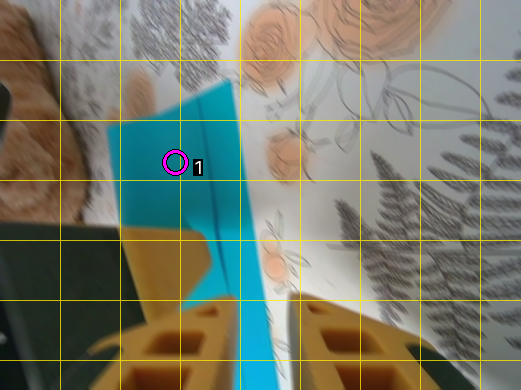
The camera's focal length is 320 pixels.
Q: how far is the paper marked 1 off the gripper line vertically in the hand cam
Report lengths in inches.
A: 0.5 up
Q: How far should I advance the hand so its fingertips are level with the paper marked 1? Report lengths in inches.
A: 3.5
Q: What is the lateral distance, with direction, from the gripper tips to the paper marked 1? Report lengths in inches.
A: 1.8 to the left
